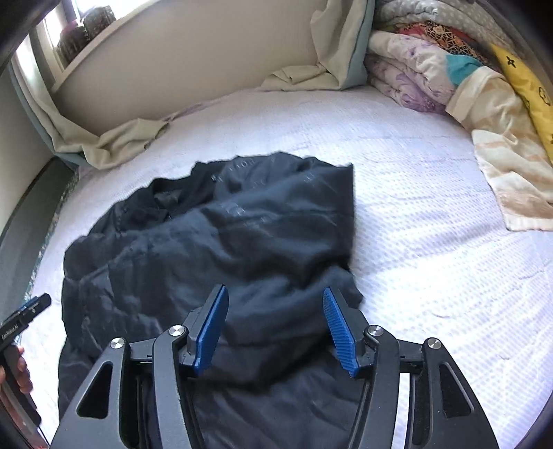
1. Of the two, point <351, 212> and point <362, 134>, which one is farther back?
Point <362, 134>
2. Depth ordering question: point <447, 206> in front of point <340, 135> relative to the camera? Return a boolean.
True
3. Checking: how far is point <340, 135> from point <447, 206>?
21.3 cm
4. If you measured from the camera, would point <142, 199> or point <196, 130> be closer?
Point <142, 199>
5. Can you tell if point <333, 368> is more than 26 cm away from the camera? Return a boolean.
False
